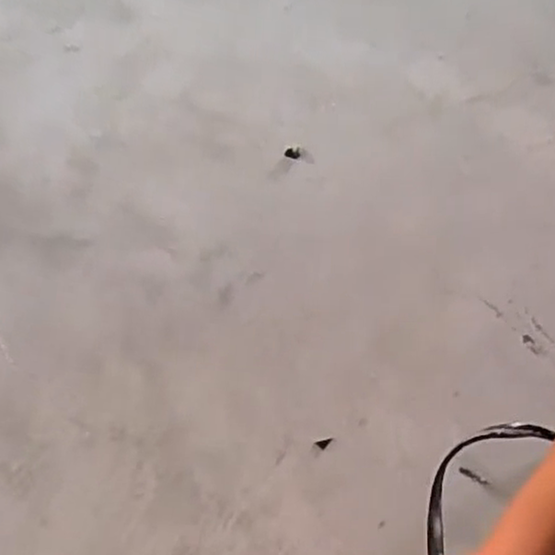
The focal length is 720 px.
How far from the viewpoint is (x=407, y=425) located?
0.565 meters

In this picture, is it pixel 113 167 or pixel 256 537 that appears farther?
pixel 113 167

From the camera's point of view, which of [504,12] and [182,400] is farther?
[504,12]

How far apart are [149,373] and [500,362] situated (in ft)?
0.945

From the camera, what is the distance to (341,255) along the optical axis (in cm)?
62.0

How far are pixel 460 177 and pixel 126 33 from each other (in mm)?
350

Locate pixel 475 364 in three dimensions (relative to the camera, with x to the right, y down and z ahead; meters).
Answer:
(0.163, 0.072, 0.575)

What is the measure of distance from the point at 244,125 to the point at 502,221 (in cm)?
25.3

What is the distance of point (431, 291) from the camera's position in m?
0.597

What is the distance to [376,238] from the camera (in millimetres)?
619

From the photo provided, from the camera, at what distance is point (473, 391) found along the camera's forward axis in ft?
1.858

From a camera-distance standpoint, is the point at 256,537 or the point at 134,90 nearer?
the point at 256,537

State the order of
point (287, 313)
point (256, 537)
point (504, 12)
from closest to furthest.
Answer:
point (256, 537), point (287, 313), point (504, 12)

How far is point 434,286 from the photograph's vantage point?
0.597 m

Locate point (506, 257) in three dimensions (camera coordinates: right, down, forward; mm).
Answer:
(197, -17, 598)

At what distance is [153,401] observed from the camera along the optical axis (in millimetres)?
600

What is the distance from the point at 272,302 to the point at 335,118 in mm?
183

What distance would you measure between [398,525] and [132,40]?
50.5cm

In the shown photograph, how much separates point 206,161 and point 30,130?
0.539 ft

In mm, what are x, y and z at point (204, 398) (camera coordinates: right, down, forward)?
(-56, 98, 595)

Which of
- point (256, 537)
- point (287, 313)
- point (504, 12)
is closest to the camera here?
point (256, 537)

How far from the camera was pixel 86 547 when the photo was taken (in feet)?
1.852

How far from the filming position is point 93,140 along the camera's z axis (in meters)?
0.693
